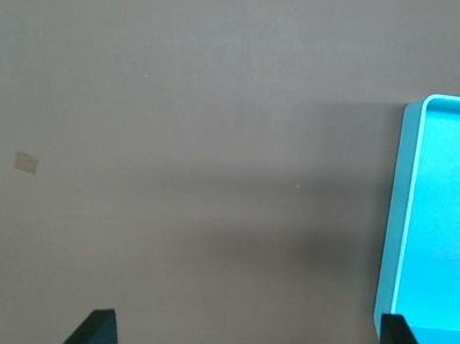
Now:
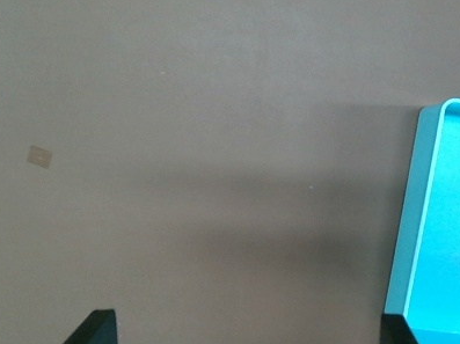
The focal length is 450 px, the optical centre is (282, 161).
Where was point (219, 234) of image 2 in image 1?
[207, 236]
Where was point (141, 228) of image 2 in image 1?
[130, 232]
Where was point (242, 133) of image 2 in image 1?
[228, 134]
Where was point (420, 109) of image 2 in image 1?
[404, 106]
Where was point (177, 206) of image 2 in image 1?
[165, 209]
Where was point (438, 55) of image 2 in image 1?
[421, 51]
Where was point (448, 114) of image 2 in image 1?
[431, 109]
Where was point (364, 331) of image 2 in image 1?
[355, 330]
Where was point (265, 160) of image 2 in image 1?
[252, 160]
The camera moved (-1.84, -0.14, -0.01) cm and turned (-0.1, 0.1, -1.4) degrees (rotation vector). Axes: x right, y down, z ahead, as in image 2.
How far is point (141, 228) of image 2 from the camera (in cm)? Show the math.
Match in image 1: (130, 232)
Lens distortion: small
Without the rotation = (130, 232) rotated by (0.1, -0.1, 1.4) degrees = (127, 227)
Shift in x = 127 - 141 = -14 px
Pixels from centre = 127 - 282 = -155 px
Depth = (focal length · move right - pixels from centre · move ahead) / shift = (450 · (-1.84) - (-155) · (-0.01)) / (-14) = (-828 - 1.55) / (-14) = -829.55 / (-14) = 59.3 cm
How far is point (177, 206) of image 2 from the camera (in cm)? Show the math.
Match in image 1: (165, 209)
Lens distortion: small
Without the rotation = (165, 209) rotated by (0.1, -0.1, 1.4) degrees = (163, 205)
Shift in x = 163 - 177 = -14 px
Pixels from centre = 163 - 282 = -119 px
Depth = (focal length · move right - pixels from centre · move ahead) / shift = (450 · (-1.84) - (-119) · (-0.01)) / (-14) = (-828 - 1.19) / (-14) = -829.19 / (-14) = 59.2 cm
